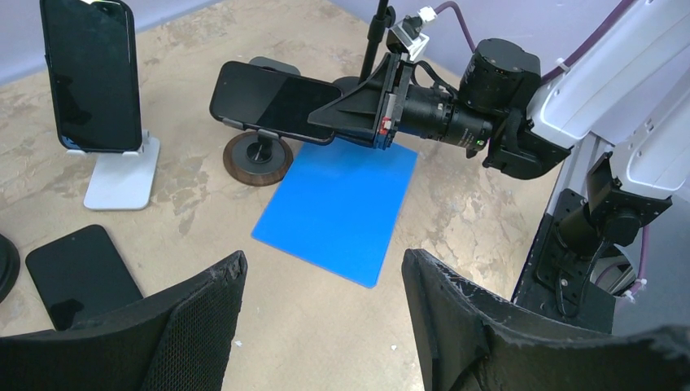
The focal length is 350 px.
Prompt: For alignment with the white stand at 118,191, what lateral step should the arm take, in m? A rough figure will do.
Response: Looks like 0.26 m to the left.

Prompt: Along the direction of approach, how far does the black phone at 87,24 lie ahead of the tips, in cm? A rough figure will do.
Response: Approximately 27 cm.

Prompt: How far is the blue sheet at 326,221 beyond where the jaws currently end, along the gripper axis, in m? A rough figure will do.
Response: I'd say 0.20 m.

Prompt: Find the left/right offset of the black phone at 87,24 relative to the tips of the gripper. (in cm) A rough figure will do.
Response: Just about 24 cm to the left.

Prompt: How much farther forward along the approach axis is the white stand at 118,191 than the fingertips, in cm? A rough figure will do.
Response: 20 cm ahead.

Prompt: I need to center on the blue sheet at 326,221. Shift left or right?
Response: I'm going with left.

